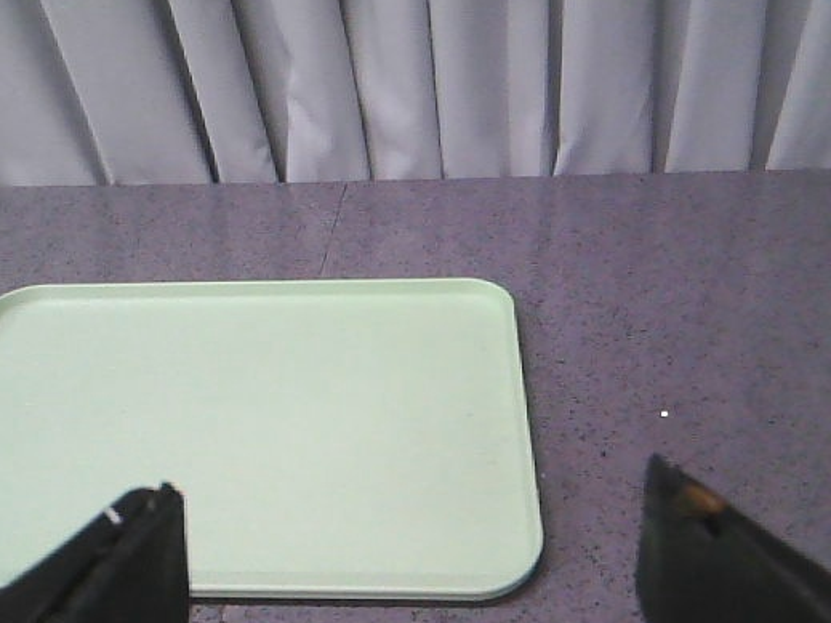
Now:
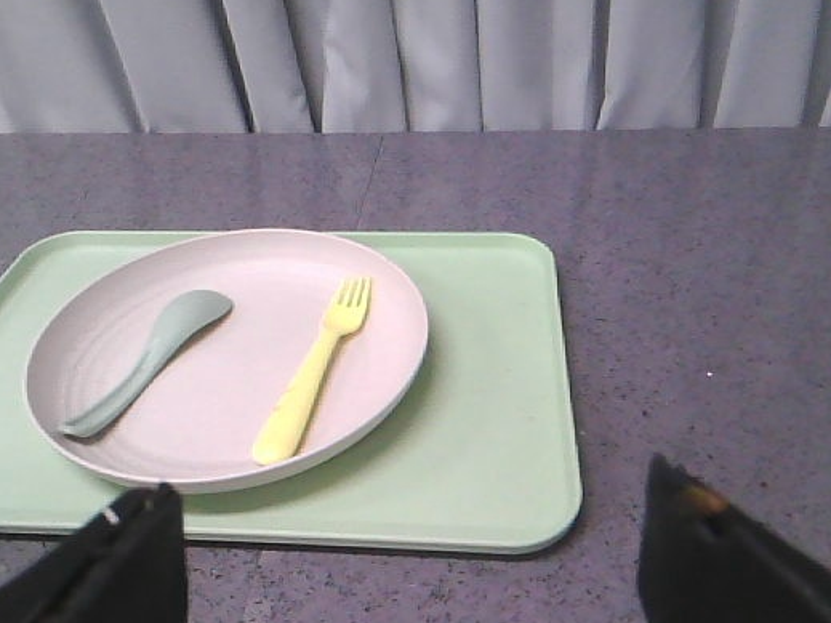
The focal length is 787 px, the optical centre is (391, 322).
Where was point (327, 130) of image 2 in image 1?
[291, 180]
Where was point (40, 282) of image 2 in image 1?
[2, 337]
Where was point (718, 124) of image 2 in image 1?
[669, 169]
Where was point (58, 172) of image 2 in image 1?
[22, 225]
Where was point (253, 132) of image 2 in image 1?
[218, 182]
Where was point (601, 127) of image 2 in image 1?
[557, 173]
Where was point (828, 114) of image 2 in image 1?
[774, 158]
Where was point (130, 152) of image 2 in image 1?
[95, 205]
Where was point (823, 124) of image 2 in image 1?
[770, 167]
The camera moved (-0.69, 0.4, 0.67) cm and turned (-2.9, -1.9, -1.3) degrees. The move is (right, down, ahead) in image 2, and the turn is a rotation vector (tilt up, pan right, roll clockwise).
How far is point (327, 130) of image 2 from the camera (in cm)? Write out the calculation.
Match in image 1: (291, 180)
Lens distortion: small
Without the rotation = (291, 180) rotated by (2.9, 1.9, 1.3) degrees = (320, 137)
Disparity in x = 320 − 327 = -7 px, too small to triangulate
Depth by eye ≈ 74.2 cm
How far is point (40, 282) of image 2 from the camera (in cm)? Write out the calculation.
Match in image 1: (2, 337)
Lens distortion: small
Without the rotation = (2, 337) rotated by (2.9, 1.9, 1.3) degrees = (34, 289)
Disparity in y = 289 − 282 = 7 px, too small to triangulate
Depth by eye ≈ 55.0 cm
